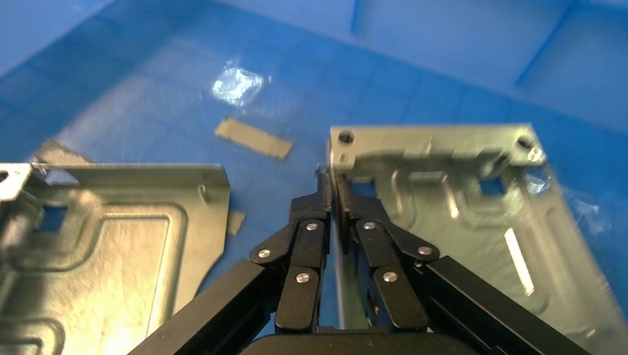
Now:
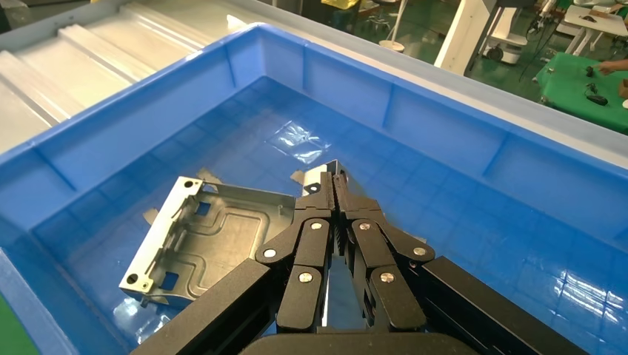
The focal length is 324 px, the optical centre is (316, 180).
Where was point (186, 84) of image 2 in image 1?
out of view
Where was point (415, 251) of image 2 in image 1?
on the gripper
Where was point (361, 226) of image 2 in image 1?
on the gripper
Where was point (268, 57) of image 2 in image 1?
out of view
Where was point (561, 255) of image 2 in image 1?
out of view
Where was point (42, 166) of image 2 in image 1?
out of view
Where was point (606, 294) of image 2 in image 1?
out of view
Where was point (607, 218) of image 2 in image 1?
out of view
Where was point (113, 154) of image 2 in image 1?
out of view
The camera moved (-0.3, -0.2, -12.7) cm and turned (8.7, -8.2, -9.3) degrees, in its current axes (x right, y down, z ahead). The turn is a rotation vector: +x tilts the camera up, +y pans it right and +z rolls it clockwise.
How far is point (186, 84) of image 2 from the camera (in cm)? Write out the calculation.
Same point in image 1: out of view, so can't triangulate
Estimated depth ≈ 33.2 cm
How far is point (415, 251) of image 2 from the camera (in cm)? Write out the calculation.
Same point in image 1: it moves with the camera, so can't triangulate
Estimated depth ≈ 10.2 cm
